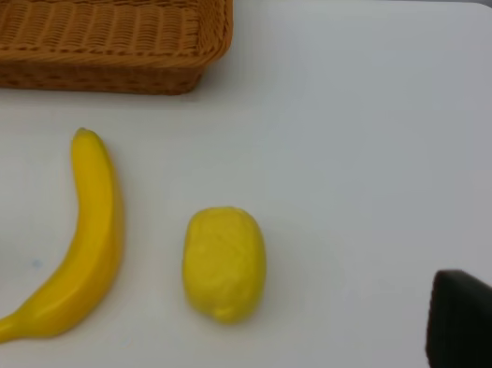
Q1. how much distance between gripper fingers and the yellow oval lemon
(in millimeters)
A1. roughly 256 millimetres

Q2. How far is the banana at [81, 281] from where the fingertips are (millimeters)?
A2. roughly 283 millimetres

